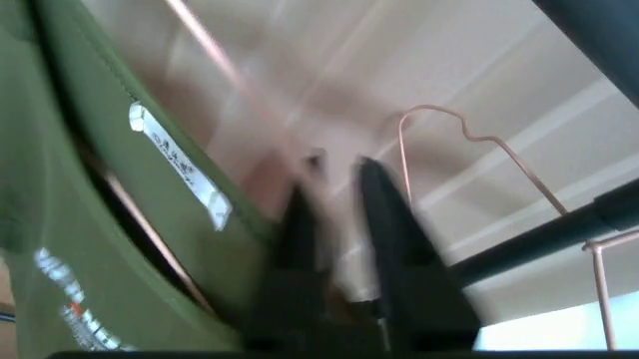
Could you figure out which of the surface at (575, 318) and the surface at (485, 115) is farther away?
The more distant is the surface at (575, 318).

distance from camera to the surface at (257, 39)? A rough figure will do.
Roughly 408 millimeters.

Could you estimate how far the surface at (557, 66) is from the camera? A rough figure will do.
429 millimeters from the camera.

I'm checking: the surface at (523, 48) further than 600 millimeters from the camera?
no

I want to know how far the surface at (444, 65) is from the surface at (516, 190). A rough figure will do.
The distance is about 375 millimeters.

